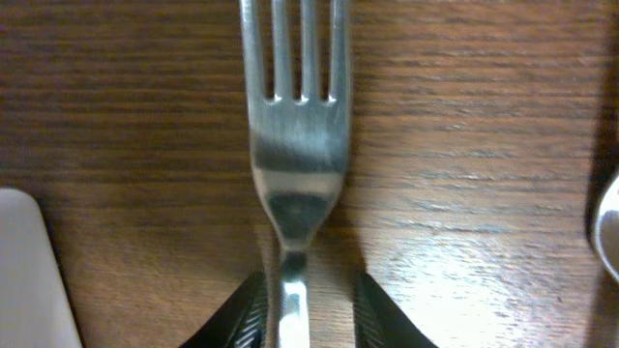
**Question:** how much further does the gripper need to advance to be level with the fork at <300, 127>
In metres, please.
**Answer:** about 0.007 metres

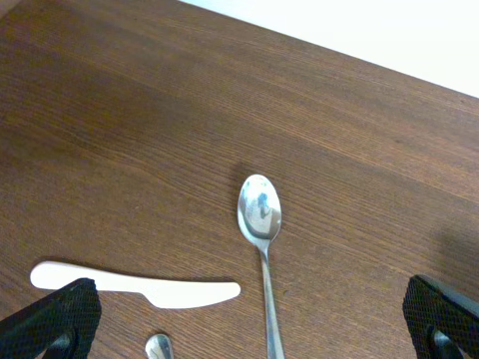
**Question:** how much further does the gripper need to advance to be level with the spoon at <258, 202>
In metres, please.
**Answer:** about 0.186 metres

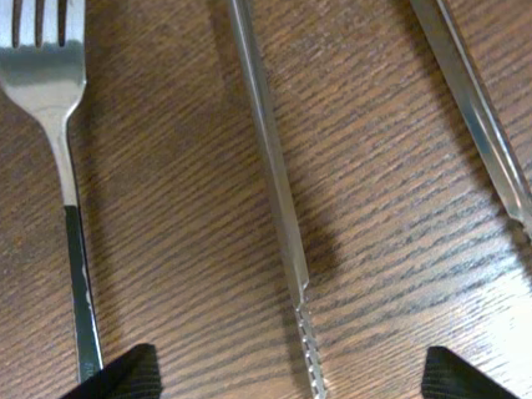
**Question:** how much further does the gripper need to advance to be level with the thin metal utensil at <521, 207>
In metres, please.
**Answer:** about 0.039 metres

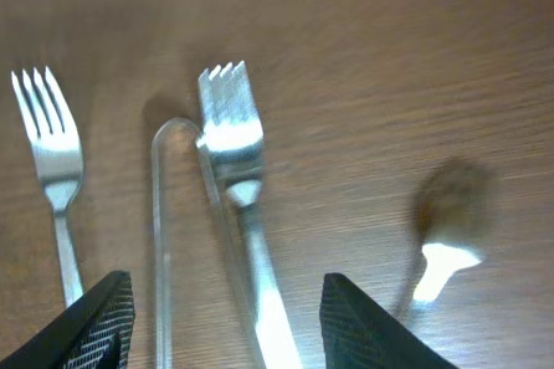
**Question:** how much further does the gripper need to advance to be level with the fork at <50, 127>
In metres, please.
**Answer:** about 0.121 metres

